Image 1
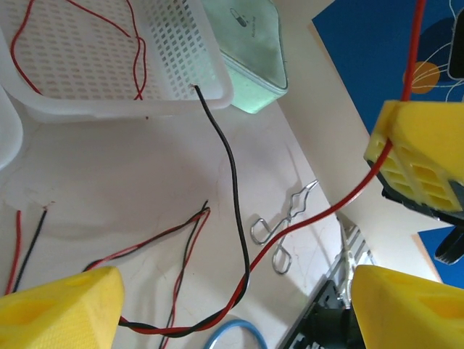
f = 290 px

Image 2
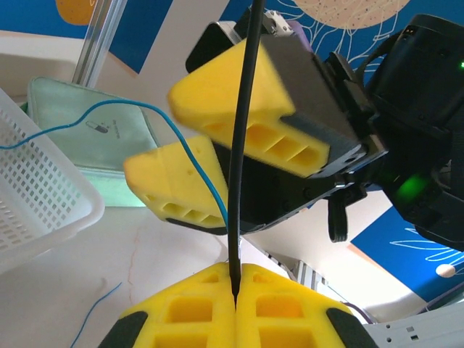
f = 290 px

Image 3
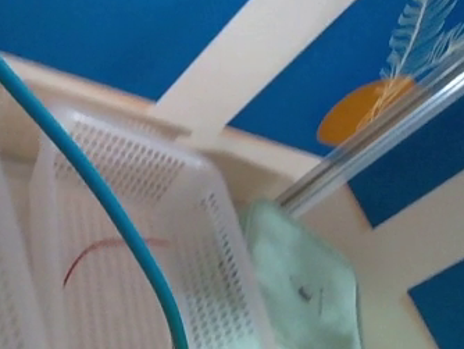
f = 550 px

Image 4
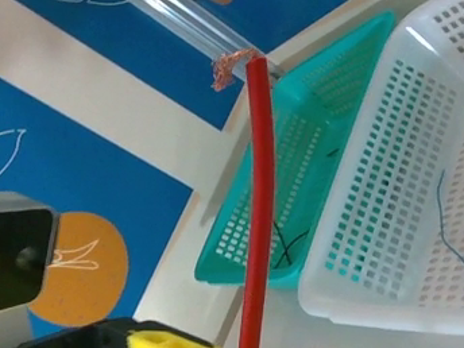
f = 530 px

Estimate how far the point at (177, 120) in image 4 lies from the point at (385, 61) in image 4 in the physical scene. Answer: 37 centimeters
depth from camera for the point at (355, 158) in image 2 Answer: 12 centimeters
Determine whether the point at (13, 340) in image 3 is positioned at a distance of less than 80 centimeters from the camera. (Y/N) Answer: Y
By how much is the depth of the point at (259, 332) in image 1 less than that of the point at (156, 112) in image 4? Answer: 41 centimeters
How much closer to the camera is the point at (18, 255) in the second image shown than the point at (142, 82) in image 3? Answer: 37 centimeters
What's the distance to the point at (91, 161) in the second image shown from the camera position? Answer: 44 centimeters
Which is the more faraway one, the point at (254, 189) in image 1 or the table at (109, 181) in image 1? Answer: the point at (254, 189) in image 1
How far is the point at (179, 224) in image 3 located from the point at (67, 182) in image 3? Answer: 16 centimeters
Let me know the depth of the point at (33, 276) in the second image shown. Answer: 36 centimeters
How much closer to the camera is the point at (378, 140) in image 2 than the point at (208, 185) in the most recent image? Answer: 72 centimeters
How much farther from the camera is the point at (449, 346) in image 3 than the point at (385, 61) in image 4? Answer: 24 centimeters
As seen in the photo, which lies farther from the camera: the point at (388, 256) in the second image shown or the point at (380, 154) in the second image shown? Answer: the point at (388, 256) in the second image shown
